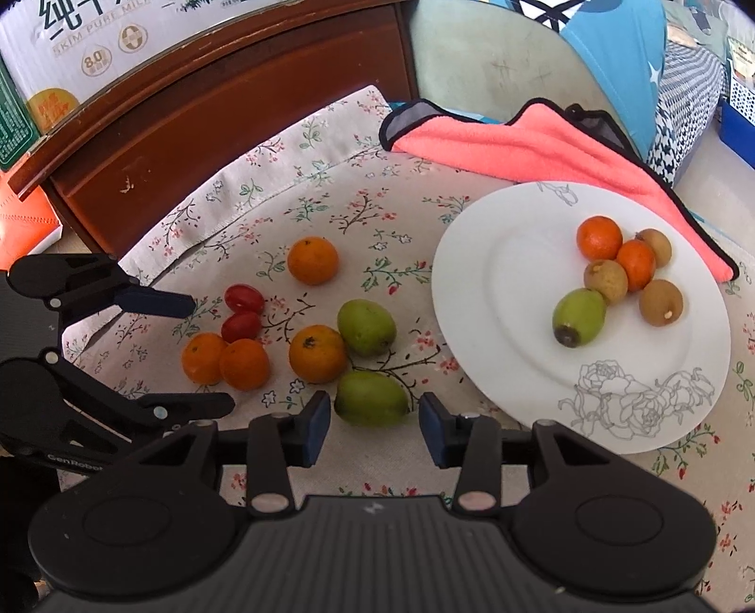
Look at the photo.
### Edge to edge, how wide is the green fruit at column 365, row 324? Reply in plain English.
Maybe 2.8 cm.

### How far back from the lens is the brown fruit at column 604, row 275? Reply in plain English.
16.1 cm from the camera.

